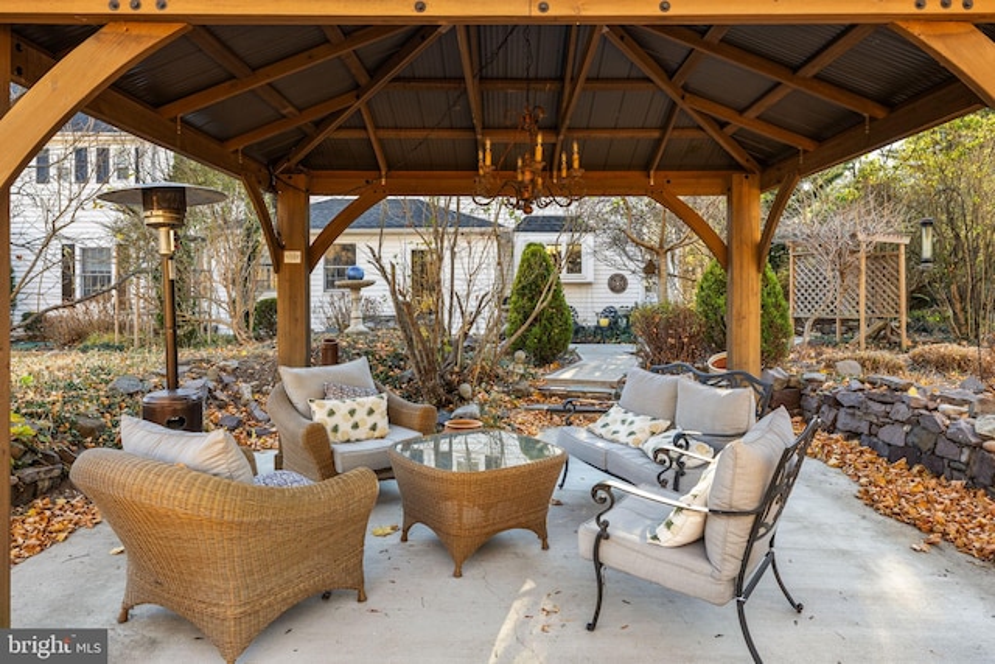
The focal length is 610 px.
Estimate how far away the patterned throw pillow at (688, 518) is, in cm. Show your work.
Edge pixels: (716, 462), (647, 541)
Physical size: about 43.5 cm
Size in the image = sqrt((716 - 647)^2 + (541 - 462)^2) = 105 px
Depth = focal length * physical size / size in the image = 610 * 43.5 / 105 = 252.7 cm
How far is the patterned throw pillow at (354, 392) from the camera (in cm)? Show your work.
Edge pixels: (323, 391), (378, 394)
Physical size: about 42.2 cm
Size in the image = sqrt((378 - 323)^2 + (394 - 391)^2) = 55 px
Depth = focal length * physical size / size in the image = 610 * 42.2 / 55 = 468.0 cm
